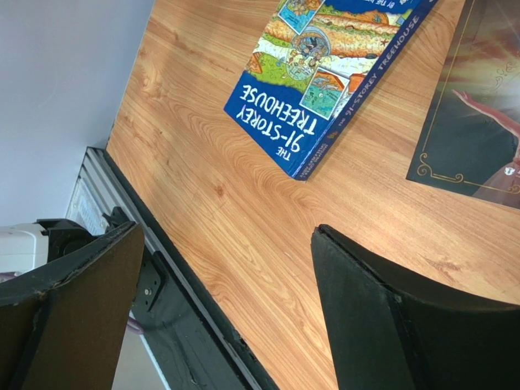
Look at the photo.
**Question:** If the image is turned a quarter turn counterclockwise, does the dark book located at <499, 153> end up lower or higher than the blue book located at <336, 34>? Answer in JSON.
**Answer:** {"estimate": "higher"}

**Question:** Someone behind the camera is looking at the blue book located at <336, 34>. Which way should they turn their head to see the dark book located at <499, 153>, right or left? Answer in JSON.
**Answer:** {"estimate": "right"}

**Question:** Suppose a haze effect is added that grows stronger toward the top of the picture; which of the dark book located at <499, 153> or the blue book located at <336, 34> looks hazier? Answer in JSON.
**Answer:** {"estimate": "the blue book"}

